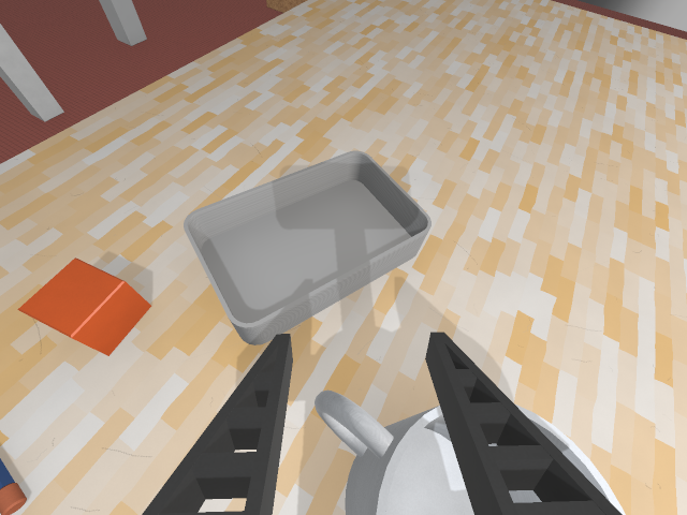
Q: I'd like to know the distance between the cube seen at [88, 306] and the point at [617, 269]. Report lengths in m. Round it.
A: 0.43
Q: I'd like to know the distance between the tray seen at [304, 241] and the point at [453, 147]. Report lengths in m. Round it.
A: 0.22
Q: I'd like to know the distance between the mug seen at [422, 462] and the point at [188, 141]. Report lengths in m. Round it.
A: 0.36
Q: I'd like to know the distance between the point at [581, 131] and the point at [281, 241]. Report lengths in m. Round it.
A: 0.42
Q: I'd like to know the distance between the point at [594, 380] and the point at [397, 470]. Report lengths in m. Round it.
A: 0.17
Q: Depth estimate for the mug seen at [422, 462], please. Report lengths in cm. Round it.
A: 19
